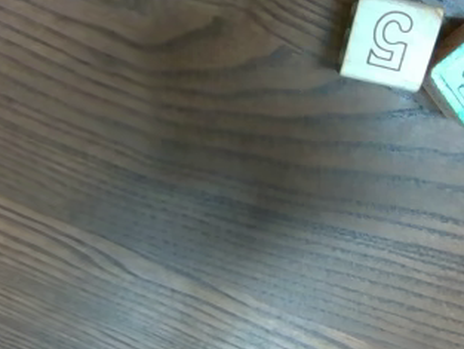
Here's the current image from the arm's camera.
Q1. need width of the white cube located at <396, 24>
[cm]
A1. It's about 3.1 centimetres across.

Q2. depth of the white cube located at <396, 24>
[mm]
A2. About 172 millimetres.

